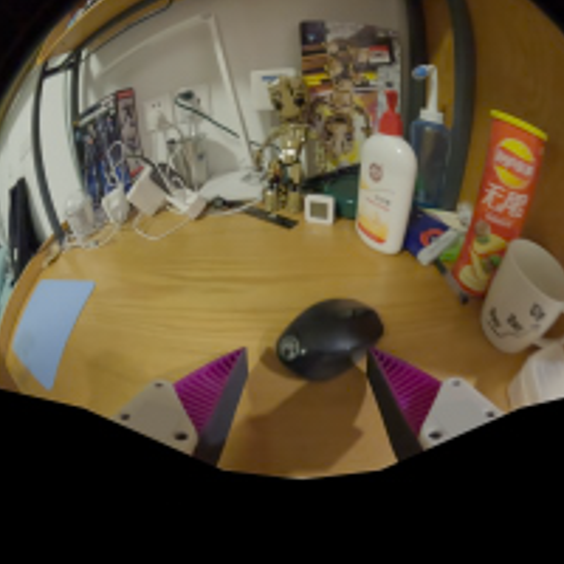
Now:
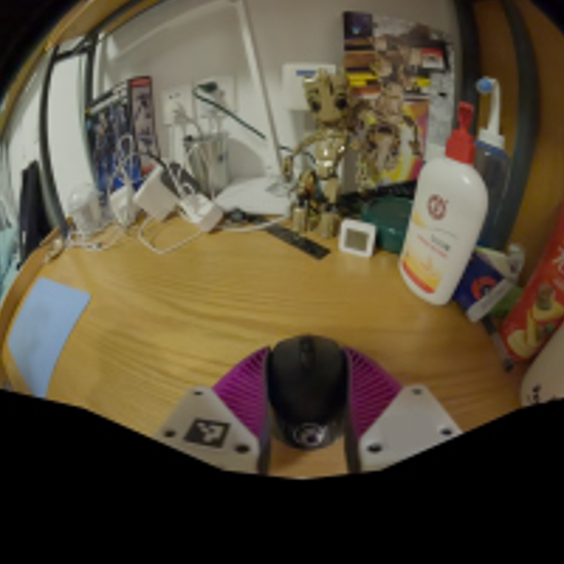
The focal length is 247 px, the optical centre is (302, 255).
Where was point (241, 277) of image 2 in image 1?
[226, 248]
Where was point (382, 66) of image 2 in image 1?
[334, 66]
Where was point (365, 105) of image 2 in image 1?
[321, 101]
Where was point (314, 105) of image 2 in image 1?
[277, 105]
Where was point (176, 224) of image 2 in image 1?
[164, 217]
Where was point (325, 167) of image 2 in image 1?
[289, 155]
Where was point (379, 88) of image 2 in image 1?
[332, 85]
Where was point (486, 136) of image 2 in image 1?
[426, 115]
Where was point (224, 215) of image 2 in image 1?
[207, 204]
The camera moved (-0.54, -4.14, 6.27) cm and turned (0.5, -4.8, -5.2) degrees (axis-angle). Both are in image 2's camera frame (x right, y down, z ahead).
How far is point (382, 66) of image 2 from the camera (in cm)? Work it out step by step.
Match in image 1: (334, 66)
Lens distortion: too large to triangulate
Estimated depth ~ 28.1 cm
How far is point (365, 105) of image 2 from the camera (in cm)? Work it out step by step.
Match in image 1: (321, 101)
Lens distortion: too large to triangulate
Estimated depth ~ 32.9 cm
